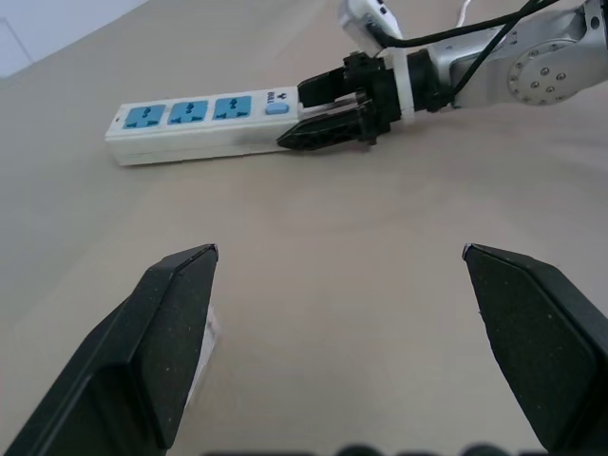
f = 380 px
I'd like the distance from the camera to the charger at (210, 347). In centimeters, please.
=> 22.2 cm
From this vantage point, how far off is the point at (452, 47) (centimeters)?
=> 28.7 cm
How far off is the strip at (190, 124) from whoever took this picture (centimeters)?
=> 33.0 cm
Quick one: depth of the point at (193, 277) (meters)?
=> 0.084 m
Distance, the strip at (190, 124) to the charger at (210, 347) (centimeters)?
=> 20.0 cm
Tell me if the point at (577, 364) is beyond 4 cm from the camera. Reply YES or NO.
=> YES
